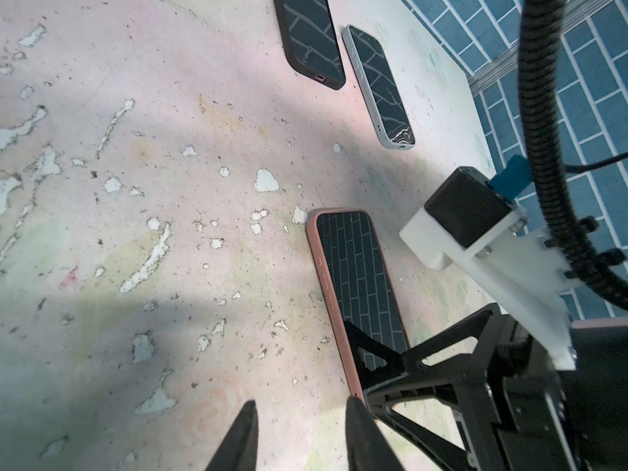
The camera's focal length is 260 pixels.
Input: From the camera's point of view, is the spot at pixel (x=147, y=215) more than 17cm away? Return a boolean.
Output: false
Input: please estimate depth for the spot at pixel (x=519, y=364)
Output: 10.9cm
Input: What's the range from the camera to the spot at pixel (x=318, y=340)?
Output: 18.1cm
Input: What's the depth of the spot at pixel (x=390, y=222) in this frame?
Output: 28.7cm
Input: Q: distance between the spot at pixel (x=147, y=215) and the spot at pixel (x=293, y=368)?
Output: 11.9cm
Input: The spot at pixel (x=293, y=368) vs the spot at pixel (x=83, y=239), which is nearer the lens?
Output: the spot at pixel (x=83, y=239)
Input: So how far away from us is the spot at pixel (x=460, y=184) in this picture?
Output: 11.9cm
